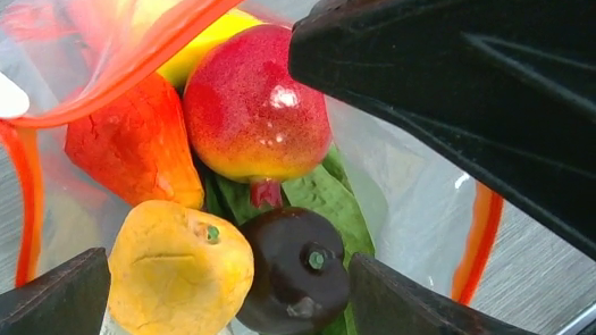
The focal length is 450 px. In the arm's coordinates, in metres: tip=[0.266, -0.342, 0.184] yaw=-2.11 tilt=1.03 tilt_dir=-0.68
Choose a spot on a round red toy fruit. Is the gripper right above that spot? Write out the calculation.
Round red toy fruit: pixel (258, 125)
Spot straight below the gripper: (220, 260)
Error right in the picture ~ 0.020 m
Error up in the picture ~ 0.058 m
Picture right, in the arm's axes = (cos(yaw), sin(yaw)) = (cos(-2.11), sin(-2.11)) = (-0.513, -0.858)
Picture up, in the arm's axes = (-sin(yaw), cos(yaw)) = (0.858, -0.513)
Move = error right * picture right + error up * picture up = 0.020 * (-0.513, -0.858) + 0.058 * (0.858, -0.513) = (0.040, -0.047) m
Goal = tip + move = (0.266, -0.342) + (0.040, -0.047) = (0.306, -0.389) m
Distance to move = sqrt(0.040**2 + (-0.047)**2) = 0.062 m
Lined up (within 0.02 m)? 0.062 >= 0.02, so no
